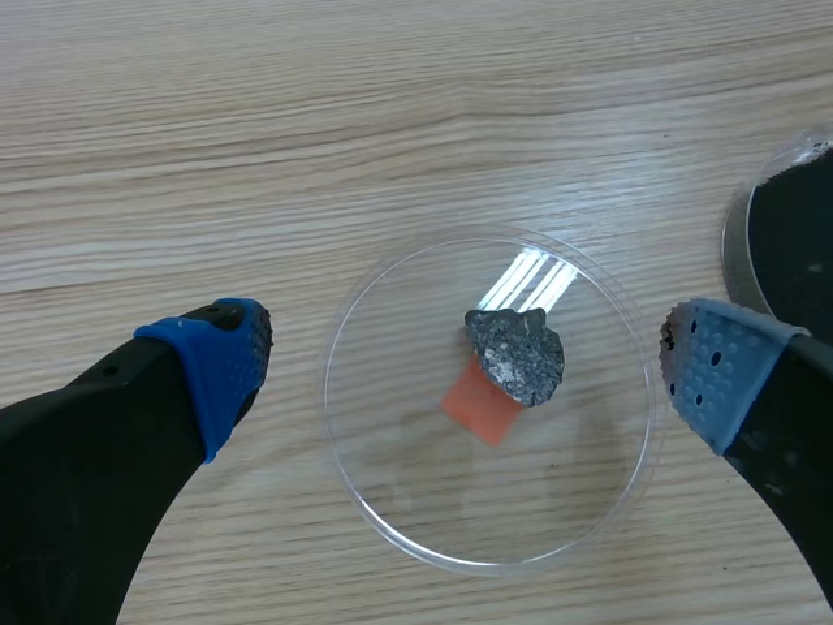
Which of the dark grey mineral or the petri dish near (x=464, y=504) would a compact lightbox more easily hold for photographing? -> The dark grey mineral.
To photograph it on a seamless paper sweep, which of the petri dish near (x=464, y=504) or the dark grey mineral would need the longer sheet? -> The petri dish.
